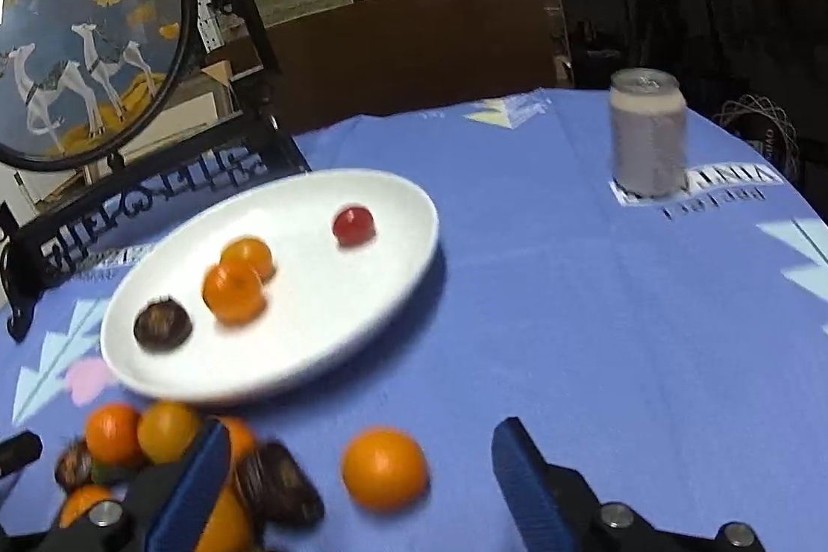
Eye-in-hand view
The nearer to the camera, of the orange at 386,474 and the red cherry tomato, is the orange.
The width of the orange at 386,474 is 34 mm.
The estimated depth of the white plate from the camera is 304 mm.
